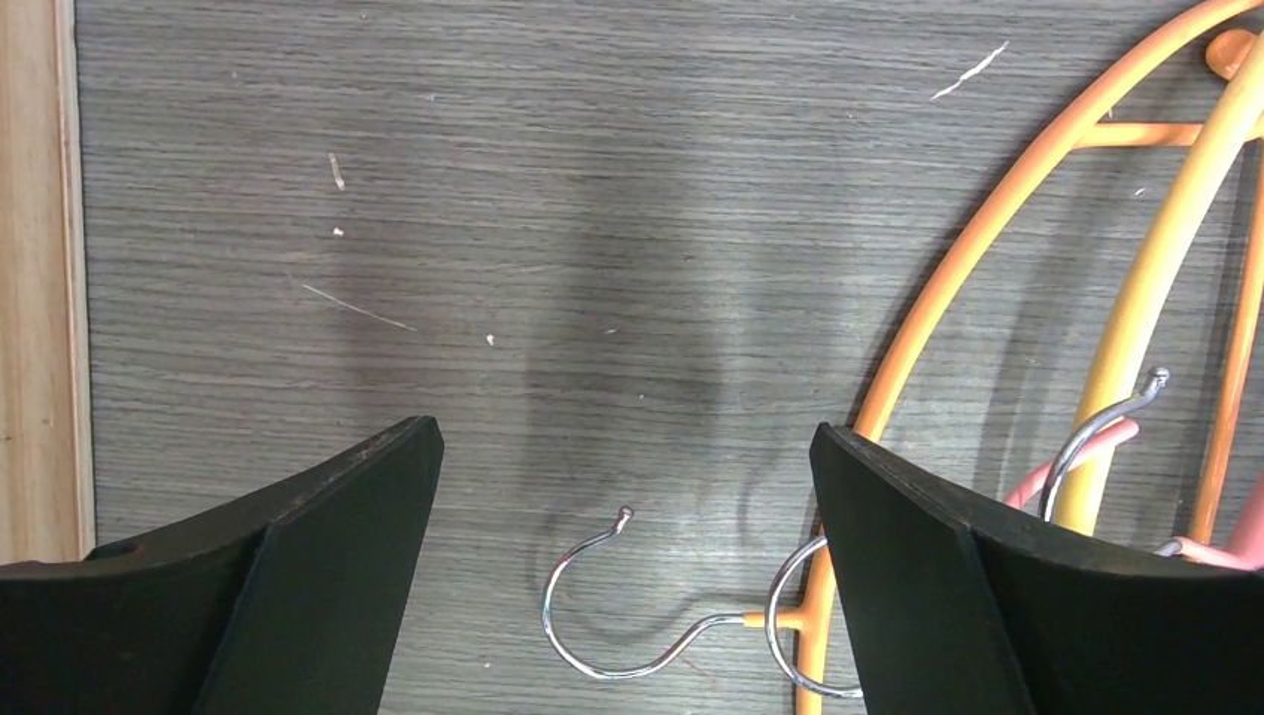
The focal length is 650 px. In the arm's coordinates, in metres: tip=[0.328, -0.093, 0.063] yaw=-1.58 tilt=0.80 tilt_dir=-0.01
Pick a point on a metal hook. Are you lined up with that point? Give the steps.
Metal hook: pixel (722, 618)
Spot straight below the gripper: (623, 408)
Error right in the picture ≈ 0.030 m
Error up in the picture ≈ -0.065 m
Picture right, in the arm's axes = (cos(yaw), sin(yaw)) = (cos(-1.58), sin(-1.58)) = (-0.009, -1.000)
Picture up, in the arm's axes = (-sin(yaw), cos(yaw)) = (1.000, -0.009)
Move = error right * picture right + error up * picture up = 0.030 * (-0.009, -1.000) + (-0.065) * (1.000, -0.009) = (-0.065, -0.029) m
Target = tip + move = (0.328, -0.093) + (-0.065, -0.029) = (0.263, -0.122) m
Length of the move = sqrt((-0.065)^2 + (-0.029)^2) = 0.071 m
Lined up (within 0.02 m)? 0.071 >= 0.02, so no
